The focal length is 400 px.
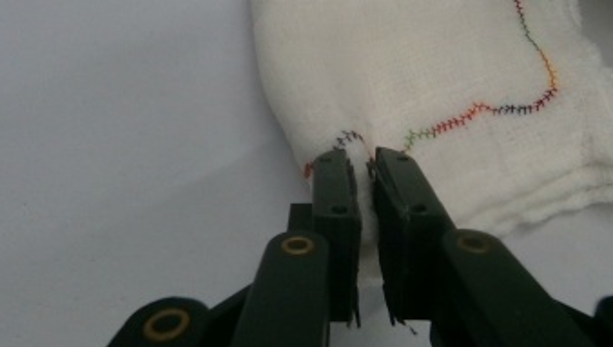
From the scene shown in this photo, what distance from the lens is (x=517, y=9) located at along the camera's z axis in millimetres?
136

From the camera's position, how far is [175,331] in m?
0.06

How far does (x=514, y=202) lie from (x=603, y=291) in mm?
48

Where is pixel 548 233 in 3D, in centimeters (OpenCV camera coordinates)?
(7.8, 1.9, 12.4)

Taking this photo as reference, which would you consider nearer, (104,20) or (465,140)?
(465,140)

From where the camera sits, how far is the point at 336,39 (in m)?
0.12

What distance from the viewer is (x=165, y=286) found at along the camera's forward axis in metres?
0.12

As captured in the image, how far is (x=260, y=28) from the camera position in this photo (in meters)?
0.12

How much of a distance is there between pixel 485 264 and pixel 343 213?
0.086ft

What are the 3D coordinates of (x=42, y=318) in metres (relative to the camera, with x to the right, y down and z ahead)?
(-0.071, 0.039, 0.109)

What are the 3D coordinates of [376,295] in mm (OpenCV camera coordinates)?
(19, 33, 106)

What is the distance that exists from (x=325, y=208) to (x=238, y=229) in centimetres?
5.7

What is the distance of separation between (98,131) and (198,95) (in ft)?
0.11

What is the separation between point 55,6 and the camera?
14.8cm

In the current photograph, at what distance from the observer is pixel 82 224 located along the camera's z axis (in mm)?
120

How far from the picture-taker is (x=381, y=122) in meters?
0.11

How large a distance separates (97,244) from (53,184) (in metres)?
0.02

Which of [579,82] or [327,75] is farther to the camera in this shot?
[579,82]

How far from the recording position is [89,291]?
0.11 meters

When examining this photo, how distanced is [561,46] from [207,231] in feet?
0.45
